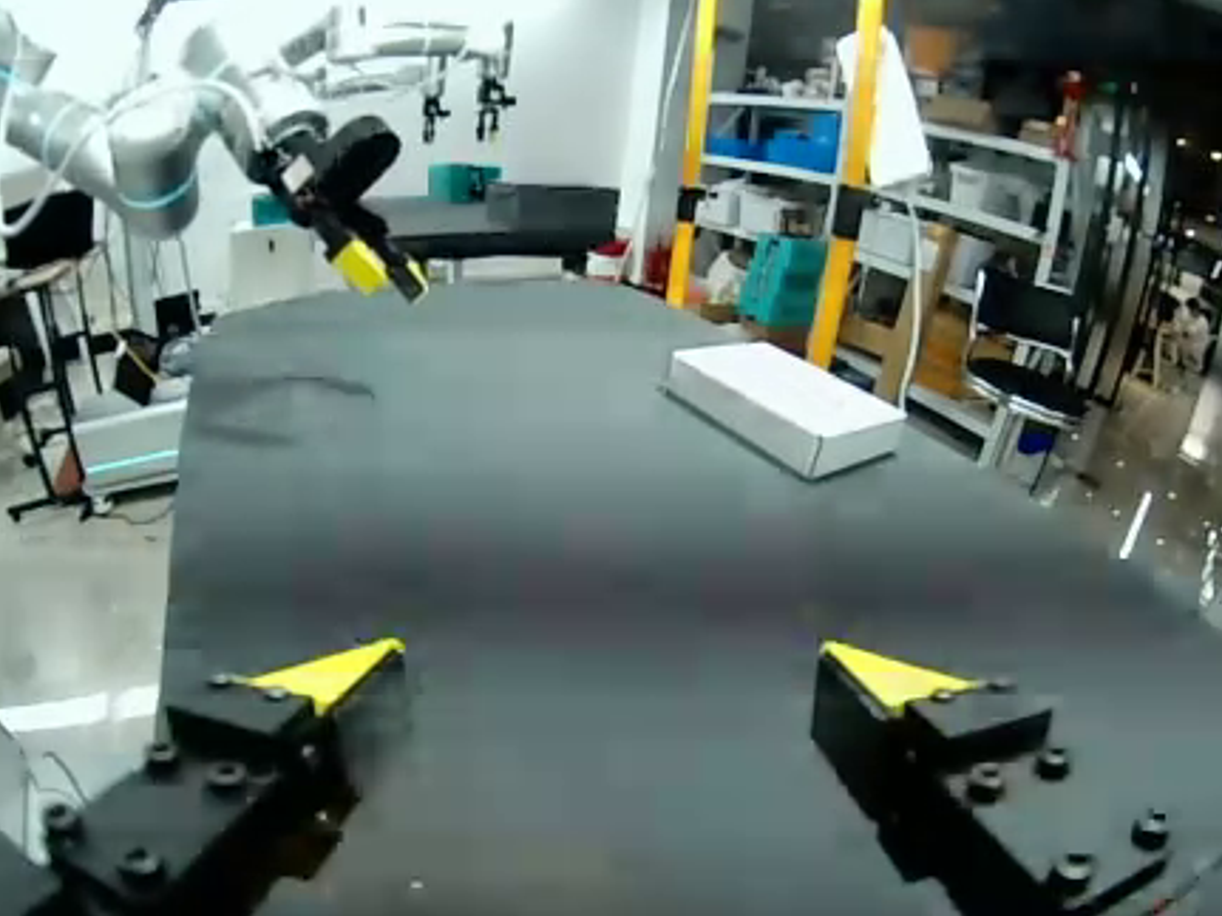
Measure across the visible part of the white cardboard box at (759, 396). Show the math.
True size ≈ 21.8 cm
Opposite edges: (676, 355), (877, 455)
Size in the image = sqrt((877 - 676)^2 + (455 - 355)^2) = 225 px
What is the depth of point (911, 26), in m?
2.145
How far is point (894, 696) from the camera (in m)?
0.078
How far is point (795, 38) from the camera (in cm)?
301.5
